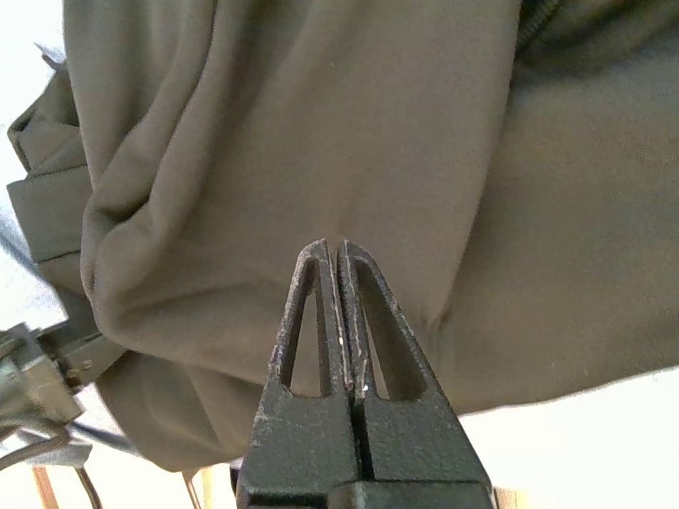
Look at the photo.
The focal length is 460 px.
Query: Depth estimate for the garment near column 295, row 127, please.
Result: In this image, the depth of the garment near column 295, row 127 is roughly 21.2 centimetres.
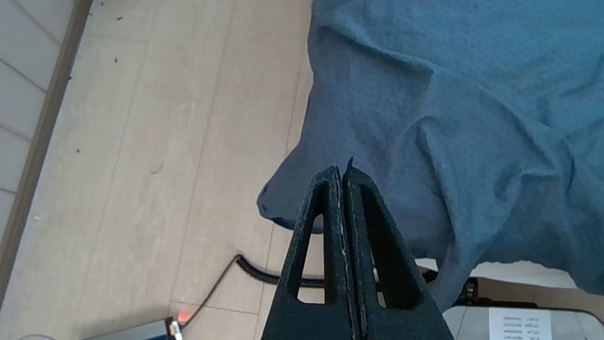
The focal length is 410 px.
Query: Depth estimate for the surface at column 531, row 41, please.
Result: In this image, the depth of the surface at column 531, row 41 is roughly 38.2 centimetres.
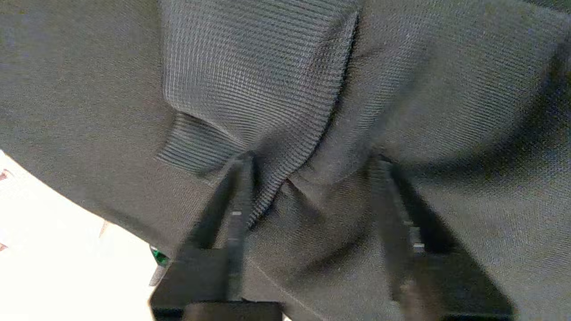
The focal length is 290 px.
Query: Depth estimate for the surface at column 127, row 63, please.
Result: In this image, the depth of the surface at column 127, row 63 is roughly 11.6 centimetres.
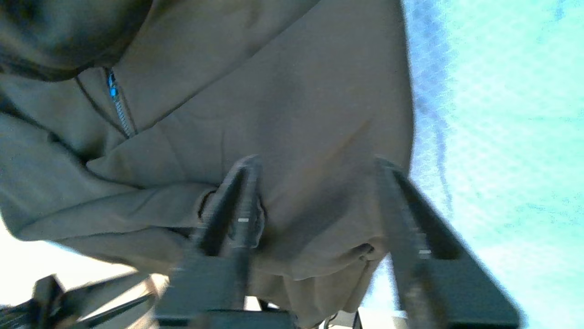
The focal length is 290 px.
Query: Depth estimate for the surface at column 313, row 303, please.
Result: In this image, the depth of the surface at column 313, row 303 is roughly 32.5 centimetres.
